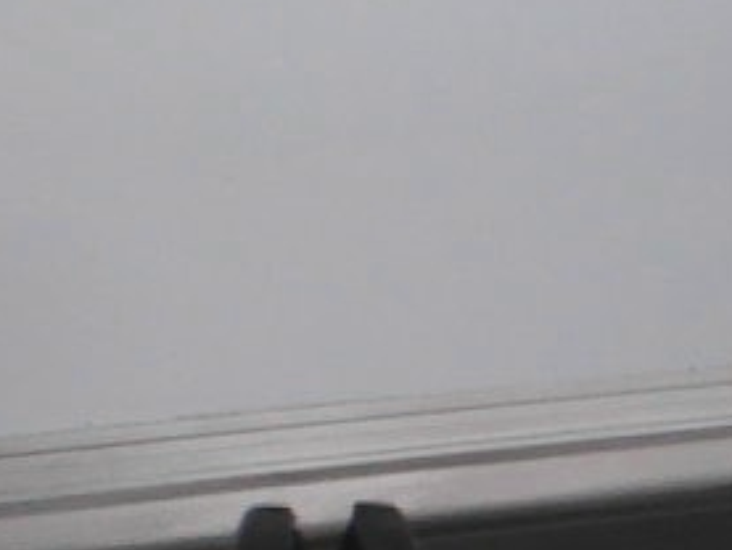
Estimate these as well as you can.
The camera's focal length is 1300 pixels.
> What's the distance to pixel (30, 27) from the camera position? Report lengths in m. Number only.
0.197
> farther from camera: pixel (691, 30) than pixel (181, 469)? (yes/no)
yes
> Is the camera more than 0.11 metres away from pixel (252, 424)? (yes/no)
yes
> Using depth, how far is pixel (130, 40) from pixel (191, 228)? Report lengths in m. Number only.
0.031
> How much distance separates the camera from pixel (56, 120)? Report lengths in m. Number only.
0.196
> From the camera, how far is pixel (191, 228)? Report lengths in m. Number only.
0.199
